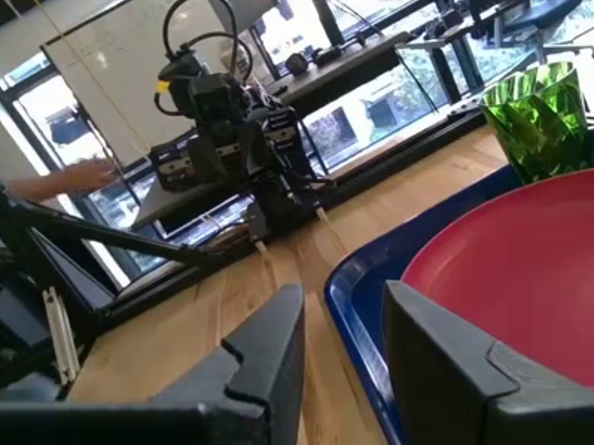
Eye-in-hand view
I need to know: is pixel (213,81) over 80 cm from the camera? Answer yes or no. No.
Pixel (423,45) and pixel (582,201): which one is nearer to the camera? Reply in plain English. The closer one is pixel (582,201).
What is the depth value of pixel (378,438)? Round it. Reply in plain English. It's 33 cm away.
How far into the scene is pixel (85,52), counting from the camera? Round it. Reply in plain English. About 308 cm.
